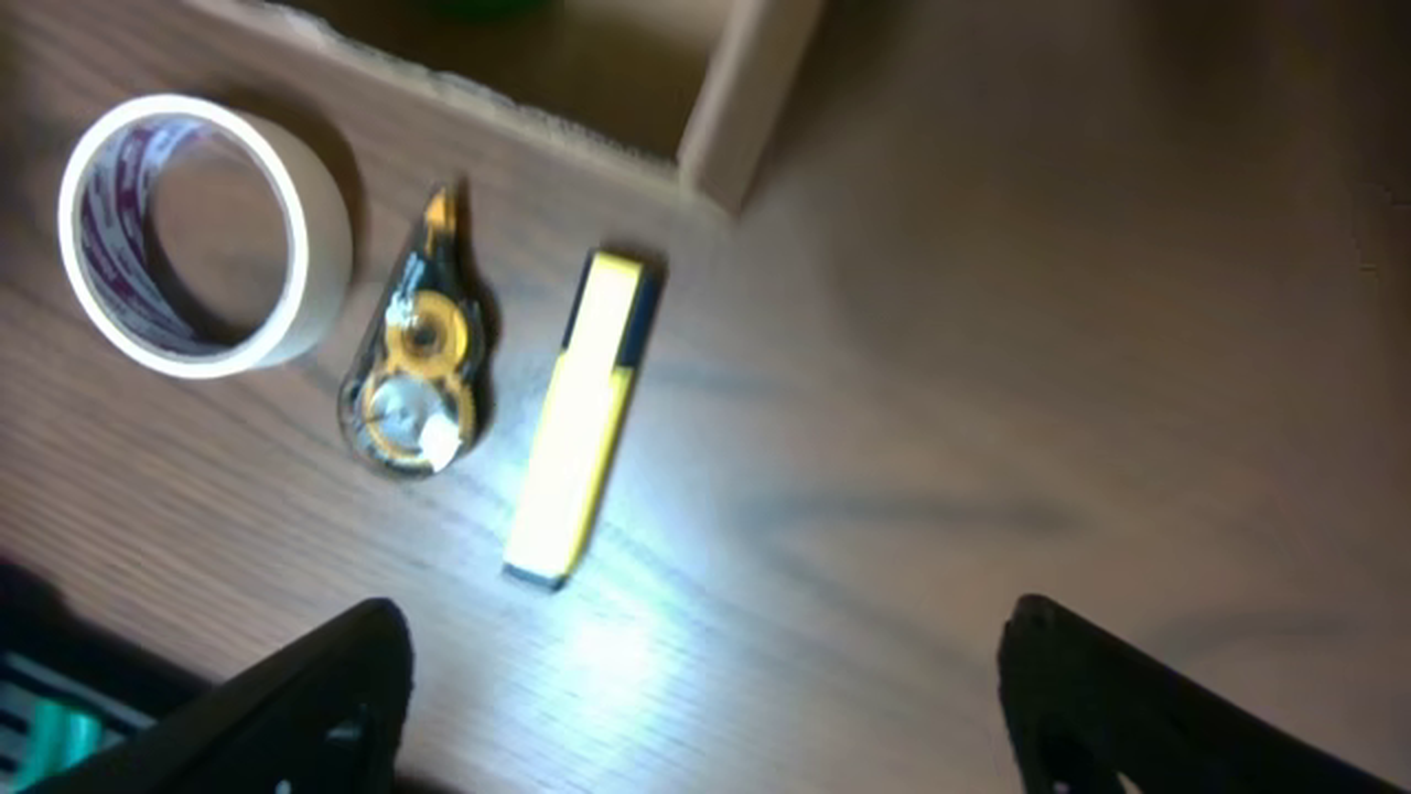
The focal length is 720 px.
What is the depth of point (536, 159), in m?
0.235
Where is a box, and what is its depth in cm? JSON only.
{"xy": [640, 84], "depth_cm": 22.5}
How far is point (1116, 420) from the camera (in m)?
0.226
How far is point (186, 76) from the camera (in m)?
0.245
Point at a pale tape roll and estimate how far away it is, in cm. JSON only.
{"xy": [135, 140], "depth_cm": 22.8}
